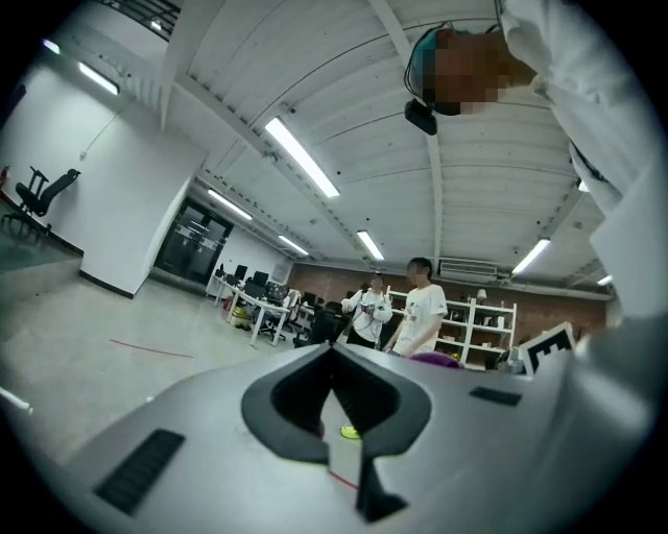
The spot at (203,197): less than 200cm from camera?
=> No
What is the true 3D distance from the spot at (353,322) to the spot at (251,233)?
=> 437cm
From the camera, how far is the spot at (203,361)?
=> 127cm
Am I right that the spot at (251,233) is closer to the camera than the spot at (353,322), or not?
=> No
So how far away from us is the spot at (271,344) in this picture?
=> 270cm
